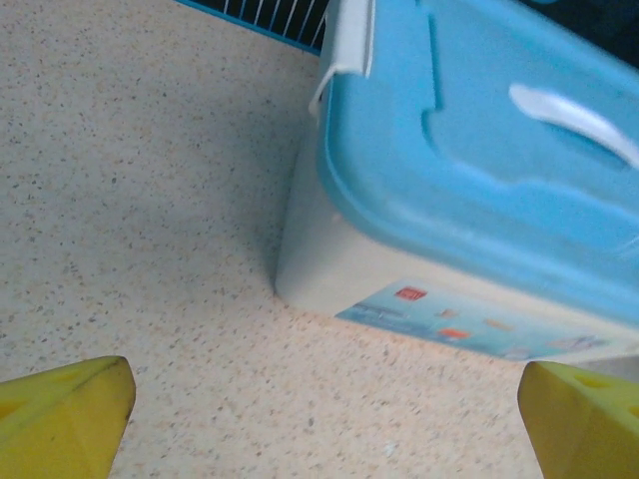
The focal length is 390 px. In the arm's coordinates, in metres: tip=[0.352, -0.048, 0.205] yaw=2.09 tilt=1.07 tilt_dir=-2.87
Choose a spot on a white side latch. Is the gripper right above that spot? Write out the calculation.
White side latch: pixel (346, 49)
Where the gripper would land: (202, 436)
Gap right in the image ≈ 0.014 m
Gap up in the image ≈ 0.156 m
Image right, in the arm's axes = (cos(yaw), sin(yaw)) = (cos(2.09), sin(2.09)) = (-0.496, 0.868)
Image up, in the arm's axes = (-sin(yaw), cos(yaw)) = (-0.868, -0.496)
Move = gap right × image right + gap up × image up = 0.014 × (-0.496, 0.868) + 0.156 × (-0.868, -0.496) = (-0.142, -0.065) m
New position = tip + move = (0.352, -0.048) + (-0.142, -0.065) = (0.210, -0.113) m
Distance to move = √((-0.142)² + (-0.065)²) = 0.156 m
Lined up (within 0.02 m)? 0.156 ≥ 0.02, so no
